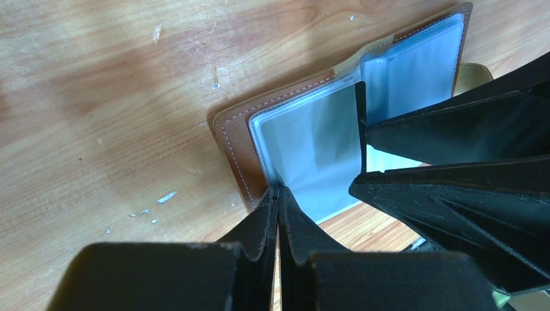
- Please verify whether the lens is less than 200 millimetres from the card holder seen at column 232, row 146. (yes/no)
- yes
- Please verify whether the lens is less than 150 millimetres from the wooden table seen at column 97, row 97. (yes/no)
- yes
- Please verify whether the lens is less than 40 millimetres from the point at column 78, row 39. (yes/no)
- no
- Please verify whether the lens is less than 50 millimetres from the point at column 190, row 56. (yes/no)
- no
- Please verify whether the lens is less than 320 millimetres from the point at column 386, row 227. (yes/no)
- yes
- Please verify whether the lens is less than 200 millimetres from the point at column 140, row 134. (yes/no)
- yes
